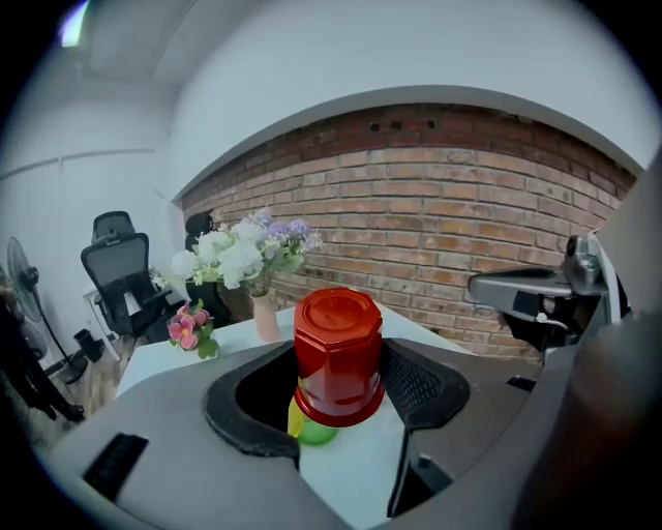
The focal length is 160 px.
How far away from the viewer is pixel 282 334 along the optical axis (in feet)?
1.282

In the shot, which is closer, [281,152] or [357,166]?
[357,166]

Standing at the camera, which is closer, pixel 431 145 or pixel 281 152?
pixel 431 145

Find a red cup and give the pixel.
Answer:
(338,355)

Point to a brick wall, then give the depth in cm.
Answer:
(465, 218), 41.5 cm

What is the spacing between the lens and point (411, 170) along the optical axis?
17.74 inches

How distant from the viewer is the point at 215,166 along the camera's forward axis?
769 millimetres

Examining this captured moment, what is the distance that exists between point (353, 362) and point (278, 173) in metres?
0.836

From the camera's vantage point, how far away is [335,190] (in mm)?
586

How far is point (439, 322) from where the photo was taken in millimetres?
538

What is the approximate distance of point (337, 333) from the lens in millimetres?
67

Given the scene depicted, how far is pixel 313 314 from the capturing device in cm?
7.9

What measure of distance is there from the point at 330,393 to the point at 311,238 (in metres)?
0.270

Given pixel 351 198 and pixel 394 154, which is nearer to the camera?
pixel 394 154

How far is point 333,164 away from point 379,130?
21.1cm

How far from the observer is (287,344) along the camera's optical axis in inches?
3.18

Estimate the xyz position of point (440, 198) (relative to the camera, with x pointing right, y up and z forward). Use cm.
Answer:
(33.6, 21.5, 43.6)

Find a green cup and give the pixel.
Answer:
(316, 432)

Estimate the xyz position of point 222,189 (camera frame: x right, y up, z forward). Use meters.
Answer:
(-0.815, 0.532, 0.921)

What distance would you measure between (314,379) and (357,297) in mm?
51
